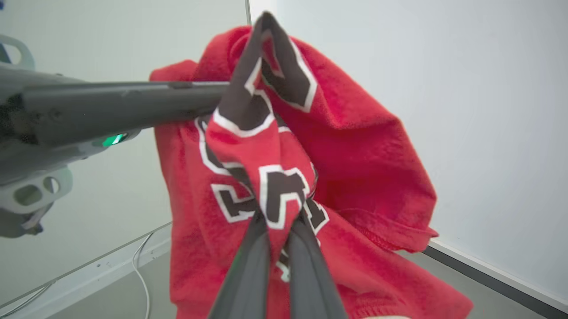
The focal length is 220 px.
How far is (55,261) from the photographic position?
0.506 metres

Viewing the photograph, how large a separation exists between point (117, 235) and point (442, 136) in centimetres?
93.0

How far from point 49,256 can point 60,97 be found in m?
0.692

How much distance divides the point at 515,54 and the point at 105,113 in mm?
639

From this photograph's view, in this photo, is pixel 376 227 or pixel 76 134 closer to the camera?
pixel 76 134

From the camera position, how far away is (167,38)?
1.895 feet

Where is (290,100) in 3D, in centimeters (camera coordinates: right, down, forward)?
(0.3, -3.2, 9.1)

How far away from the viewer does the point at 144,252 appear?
2.159 ft

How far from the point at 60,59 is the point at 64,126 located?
23.02 inches

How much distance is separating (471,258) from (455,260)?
56 millimetres

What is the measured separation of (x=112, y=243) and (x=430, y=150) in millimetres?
926

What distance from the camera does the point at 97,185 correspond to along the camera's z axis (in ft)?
1.746

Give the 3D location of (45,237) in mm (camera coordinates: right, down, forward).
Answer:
(-566, 149, 483)

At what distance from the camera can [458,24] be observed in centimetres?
43.5

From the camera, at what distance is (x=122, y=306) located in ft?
1.674

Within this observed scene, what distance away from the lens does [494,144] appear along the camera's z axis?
1.517 ft

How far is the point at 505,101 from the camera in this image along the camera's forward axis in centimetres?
42.2

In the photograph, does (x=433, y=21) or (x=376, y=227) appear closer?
(x=376, y=227)

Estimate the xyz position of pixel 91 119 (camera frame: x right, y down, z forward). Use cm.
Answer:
(-6.8, -2.0, 7.4)

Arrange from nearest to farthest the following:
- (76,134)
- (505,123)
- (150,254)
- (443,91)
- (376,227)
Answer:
(76,134), (376,227), (505,123), (443,91), (150,254)

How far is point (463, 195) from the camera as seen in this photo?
55.0cm

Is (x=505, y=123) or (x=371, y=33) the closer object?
(x=505, y=123)

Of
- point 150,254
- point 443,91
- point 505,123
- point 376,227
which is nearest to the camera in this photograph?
point 376,227
